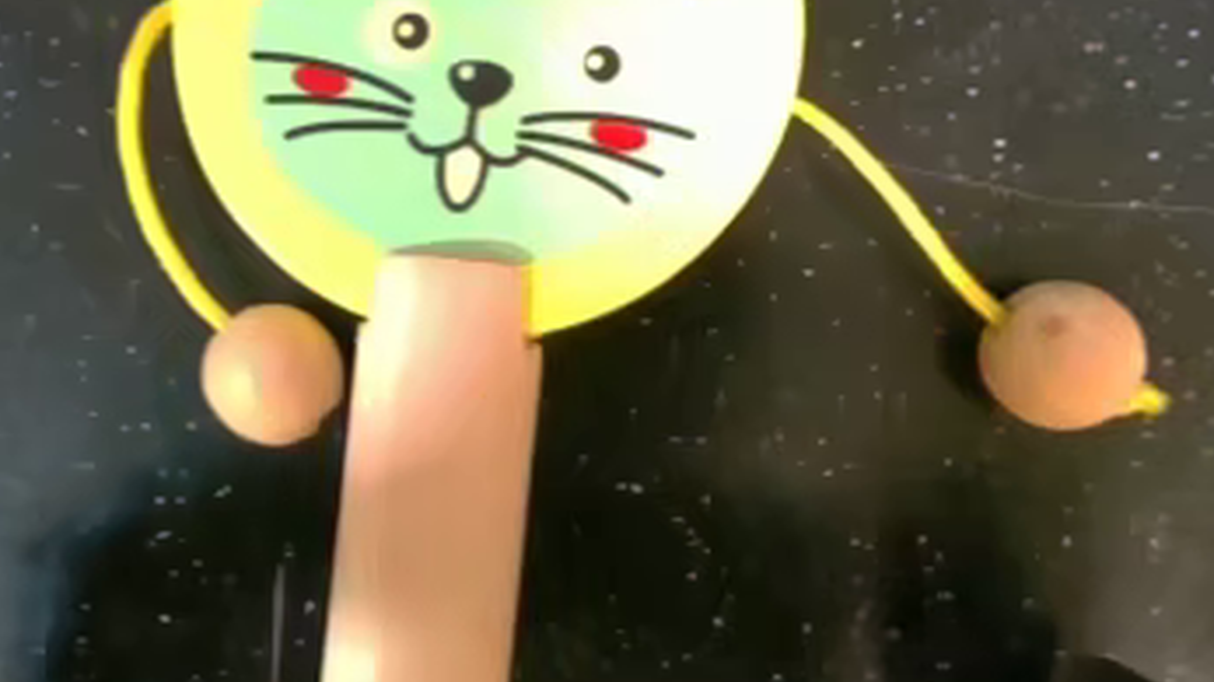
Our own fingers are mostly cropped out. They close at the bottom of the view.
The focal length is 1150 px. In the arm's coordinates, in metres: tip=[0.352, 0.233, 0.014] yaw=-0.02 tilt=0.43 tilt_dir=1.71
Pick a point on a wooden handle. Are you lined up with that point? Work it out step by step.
Wooden handle: pixel (428, 617)
Spot straight below the gripper: (490, 663)
Error right in the image: about -0.003 m
Error up in the image: about 0.009 m
Image right, in the arm's axes = (cos(yaw), sin(yaw)) = (cos(-0.02), sin(-0.02)) = (1.000, -0.020)
Image up, in the arm's axes = (-sin(yaw), cos(yaw)) = (0.020, 1.000)
Move = error right * image right + error up * image up = -0.003 * (1.000, -0.020) + 0.009 * (0.020, 1.000) = (-0.003, 0.009) m
Goal = tip + move = (0.352, 0.233) + (-0.003, 0.009) = (0.349, 0.242) m
Distance to move = sqrt((-0.003)^2 + 0.009^2) = 0.009 m
Lined up (within 0.02 m)? 0.009 < 0.02, so yes
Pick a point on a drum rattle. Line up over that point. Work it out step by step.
Drum rattle: pixel (488, 22)
Spot straight below the gripper: (490, 663)
Error right in the image: about 0.000 m
Error up in the image: about 0.052 m
Image right, in the arm's axes = (cos(yaw), sin(yaw)) = (cos(-0.02), sin(-0.02)) = (1.000, -0.020)
Image up, in the arm's axes = (-sin(yaw), cos(yaw)) = (0.020, 1.000)
Move = error right * image right + error up * image up = 0.000 * (1.000, -0.020) + 0.052 * (0.020, 1.000) = (0.001, 0.052) m
Goal = tip + move = (0.352, 0.233) + (0.001, 0.052) = (0.353, 0.285) m
Distance to move = sqrt(0.001^2 + 0.052^2) = 0.052 m
Lined up before moving (within 0.02 m)? 0.052 >= 0.02, so no
